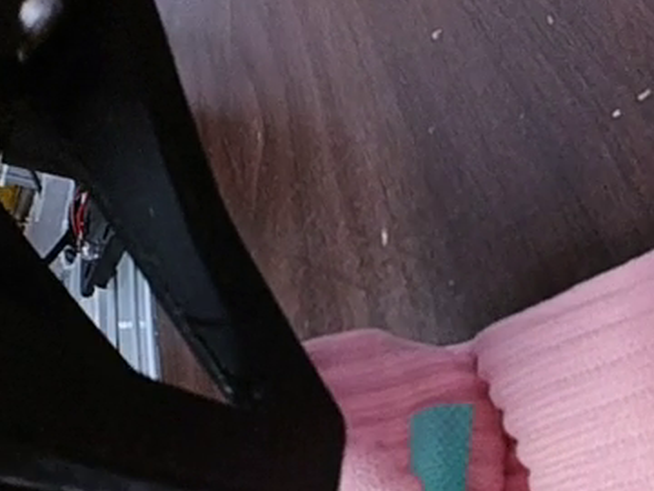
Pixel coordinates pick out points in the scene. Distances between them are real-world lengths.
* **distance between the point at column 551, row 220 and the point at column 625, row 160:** 1.7 centimeters
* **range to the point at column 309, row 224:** 16.3 centimeters
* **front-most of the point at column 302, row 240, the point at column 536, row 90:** the point at column 536, row 90
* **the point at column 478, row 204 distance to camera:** 11.5 centimeters
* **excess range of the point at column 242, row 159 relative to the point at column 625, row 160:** 11.6 centimeters
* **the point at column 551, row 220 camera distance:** 10.0 centimeters
